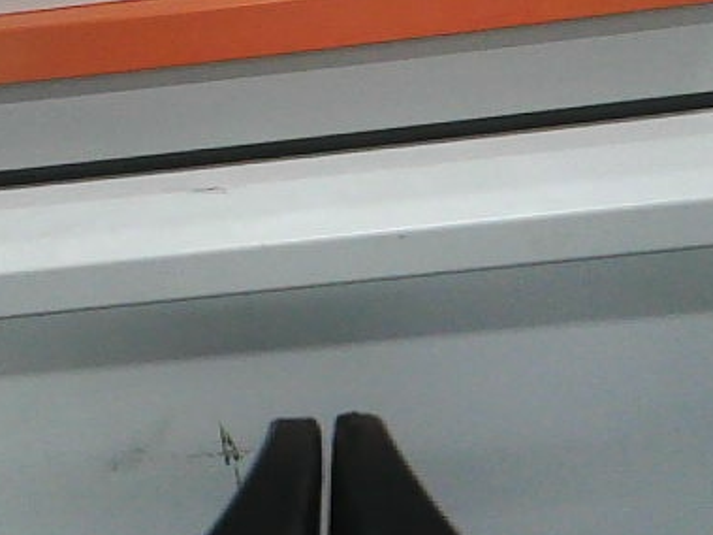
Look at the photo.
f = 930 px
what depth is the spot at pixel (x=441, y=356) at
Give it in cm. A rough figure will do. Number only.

37

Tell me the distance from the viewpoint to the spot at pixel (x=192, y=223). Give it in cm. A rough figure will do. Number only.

35

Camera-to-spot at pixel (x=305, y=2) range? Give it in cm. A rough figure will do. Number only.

34

